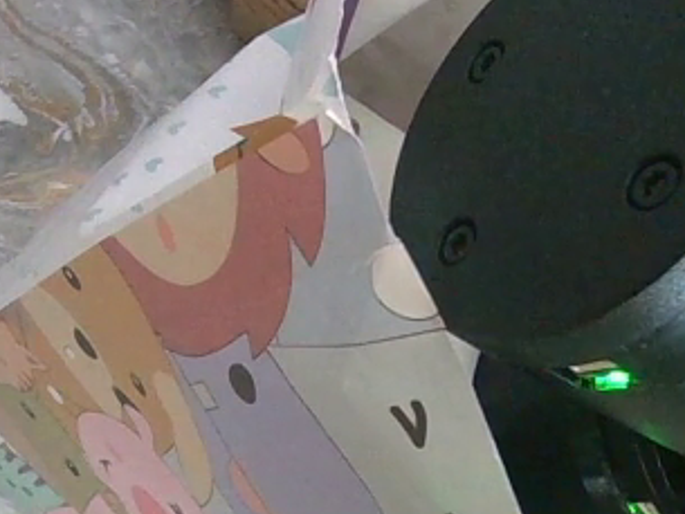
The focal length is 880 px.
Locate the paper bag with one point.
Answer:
(225, 445)

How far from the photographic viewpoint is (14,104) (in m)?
0.356

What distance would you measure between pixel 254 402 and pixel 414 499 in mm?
32

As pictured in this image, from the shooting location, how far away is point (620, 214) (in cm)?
8.8

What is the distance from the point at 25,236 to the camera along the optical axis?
345mm

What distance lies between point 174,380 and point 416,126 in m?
0.069

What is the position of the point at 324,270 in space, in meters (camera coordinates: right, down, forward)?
(-0.002, 0.002, 0.117)

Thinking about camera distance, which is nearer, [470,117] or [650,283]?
[650,283]

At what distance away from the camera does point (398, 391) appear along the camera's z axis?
0.385 ft

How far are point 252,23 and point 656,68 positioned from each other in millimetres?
323

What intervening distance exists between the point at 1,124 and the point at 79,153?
0.032 metres

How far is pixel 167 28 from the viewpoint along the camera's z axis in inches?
16.04

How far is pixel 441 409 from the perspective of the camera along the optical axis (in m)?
0.113

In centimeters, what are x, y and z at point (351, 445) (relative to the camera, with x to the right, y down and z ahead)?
(0.1, 2.9, 13.4)

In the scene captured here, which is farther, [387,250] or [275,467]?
[275,467]

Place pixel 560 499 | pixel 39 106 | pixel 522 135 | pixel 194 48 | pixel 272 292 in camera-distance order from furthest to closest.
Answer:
1. pixel 194 48
2. pixel 39 106
3. pixel 560 499
4. pixel 272 292
5. pixel 522 135

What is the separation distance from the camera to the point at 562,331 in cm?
8.8

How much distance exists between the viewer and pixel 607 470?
16.6 centimetres
